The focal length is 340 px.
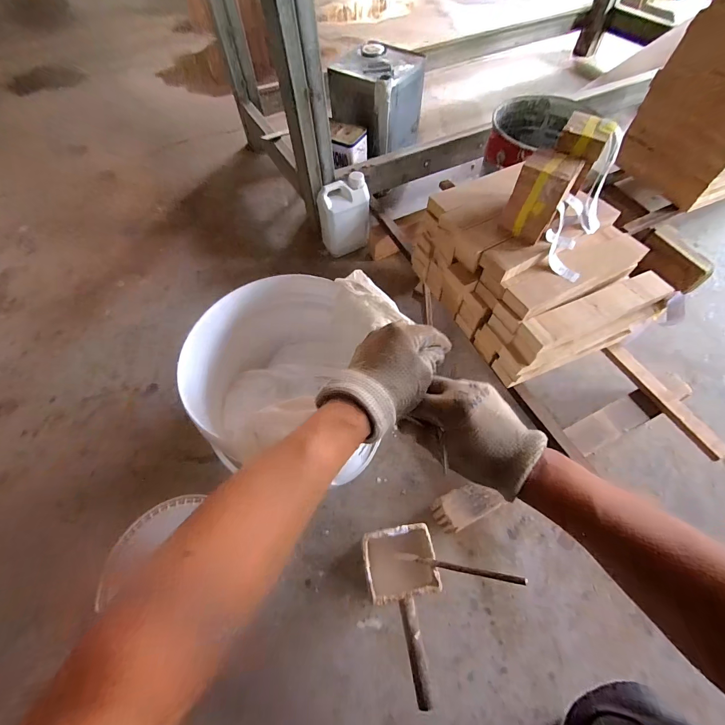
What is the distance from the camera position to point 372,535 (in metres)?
0.53

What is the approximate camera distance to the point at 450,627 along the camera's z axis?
0.63 m

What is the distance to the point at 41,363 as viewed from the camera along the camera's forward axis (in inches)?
36.58

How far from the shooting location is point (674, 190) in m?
0.98

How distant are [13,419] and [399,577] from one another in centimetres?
99.4

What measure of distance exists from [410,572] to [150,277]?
1070 mm

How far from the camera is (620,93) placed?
126.7 cm

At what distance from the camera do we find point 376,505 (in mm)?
735

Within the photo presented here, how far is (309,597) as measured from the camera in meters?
0.64

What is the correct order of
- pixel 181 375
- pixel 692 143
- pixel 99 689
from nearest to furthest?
pixel 99 689, pixel 181 375, pixel 692 143

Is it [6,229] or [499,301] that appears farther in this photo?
[6,229]

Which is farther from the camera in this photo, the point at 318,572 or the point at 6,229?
the point at 6,229

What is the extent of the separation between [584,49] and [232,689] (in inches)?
107.05

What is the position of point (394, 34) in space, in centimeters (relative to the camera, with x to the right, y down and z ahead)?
(17.8, -183.9, 190.2)

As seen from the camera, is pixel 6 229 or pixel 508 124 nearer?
pixel 508 124

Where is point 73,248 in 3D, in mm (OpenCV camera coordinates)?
(-936, -367, 1098)

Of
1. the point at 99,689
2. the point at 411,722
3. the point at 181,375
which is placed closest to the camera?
the point at 99,689

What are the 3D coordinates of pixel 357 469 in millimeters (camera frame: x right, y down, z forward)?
(-9, 187, 590)

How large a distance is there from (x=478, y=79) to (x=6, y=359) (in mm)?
2151

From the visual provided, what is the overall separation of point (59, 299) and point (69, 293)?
3.1 cm

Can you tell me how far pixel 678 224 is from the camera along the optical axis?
107.7cm

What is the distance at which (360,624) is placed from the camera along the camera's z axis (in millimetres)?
626

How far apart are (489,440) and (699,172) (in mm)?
1154
